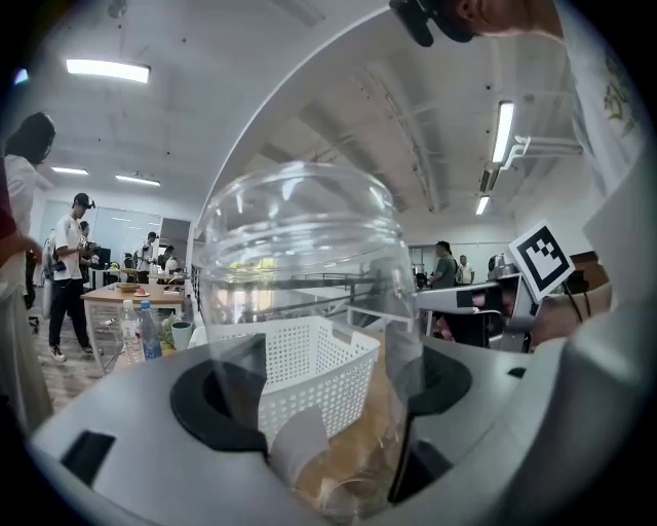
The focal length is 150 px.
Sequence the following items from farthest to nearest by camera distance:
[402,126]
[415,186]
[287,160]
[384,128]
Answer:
1. [415,186]
2. [287,160]
3. [384,128]
4. [402,126]

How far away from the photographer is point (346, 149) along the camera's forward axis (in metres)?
2.685

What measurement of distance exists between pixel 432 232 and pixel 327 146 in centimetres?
438.3

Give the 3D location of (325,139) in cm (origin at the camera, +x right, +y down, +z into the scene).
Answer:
(-4.2, -213.4, 231.5)

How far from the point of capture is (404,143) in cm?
233.2

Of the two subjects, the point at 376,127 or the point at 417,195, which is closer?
the point at 376,127

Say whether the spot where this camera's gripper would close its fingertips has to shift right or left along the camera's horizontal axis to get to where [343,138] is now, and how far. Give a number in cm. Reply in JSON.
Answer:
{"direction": "right", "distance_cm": 27.4}

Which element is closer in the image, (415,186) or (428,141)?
(428,141)

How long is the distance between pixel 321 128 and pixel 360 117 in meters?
0.674

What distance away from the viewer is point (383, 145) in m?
2.527

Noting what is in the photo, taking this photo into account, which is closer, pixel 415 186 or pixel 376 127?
pixel 376 127

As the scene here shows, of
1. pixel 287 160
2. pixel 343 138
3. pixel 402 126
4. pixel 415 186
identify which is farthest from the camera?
pixel 415 186

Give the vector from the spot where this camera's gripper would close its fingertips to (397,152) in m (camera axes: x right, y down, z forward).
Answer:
(1.421, -2.281, 2.547)

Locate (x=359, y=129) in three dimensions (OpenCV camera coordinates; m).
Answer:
(0.551, -2.290, 2.214)

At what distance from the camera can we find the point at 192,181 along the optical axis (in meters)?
3.332

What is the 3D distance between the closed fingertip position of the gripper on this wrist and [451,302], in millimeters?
131

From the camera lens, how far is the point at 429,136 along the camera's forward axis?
190.2 centimetres

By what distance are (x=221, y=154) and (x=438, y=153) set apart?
4.566 meters

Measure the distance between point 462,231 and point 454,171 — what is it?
8.130 feet

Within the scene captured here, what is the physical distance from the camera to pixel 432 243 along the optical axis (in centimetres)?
477.9

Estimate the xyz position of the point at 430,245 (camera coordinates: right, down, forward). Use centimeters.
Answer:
(358.6, -54.7, 485.3)

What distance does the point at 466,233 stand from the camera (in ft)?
13.428

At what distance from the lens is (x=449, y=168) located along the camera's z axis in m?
2.616

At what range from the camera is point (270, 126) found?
89.5 cm

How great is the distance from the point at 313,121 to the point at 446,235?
5126 mm

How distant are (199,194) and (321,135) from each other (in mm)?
4001
